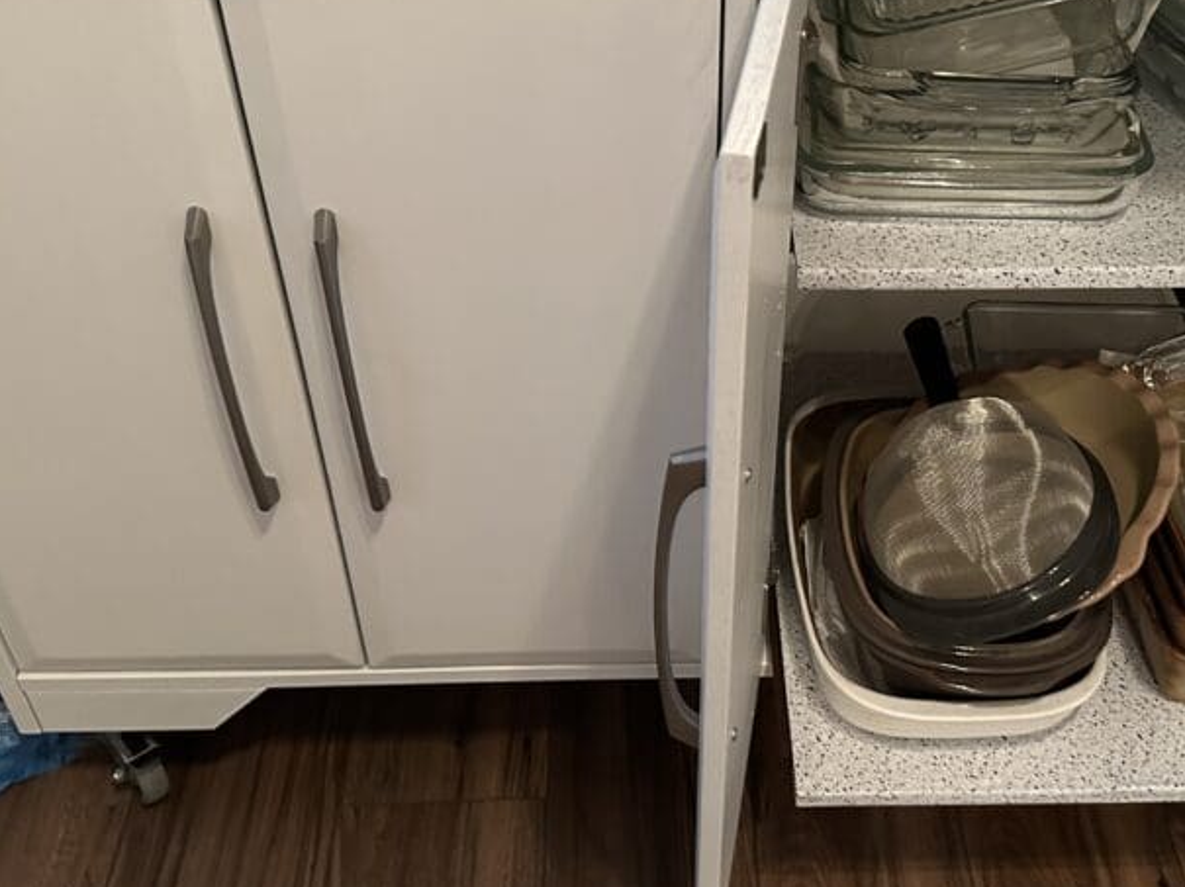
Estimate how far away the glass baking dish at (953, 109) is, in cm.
106.4
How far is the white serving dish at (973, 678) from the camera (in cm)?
114.2
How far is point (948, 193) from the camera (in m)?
1.074
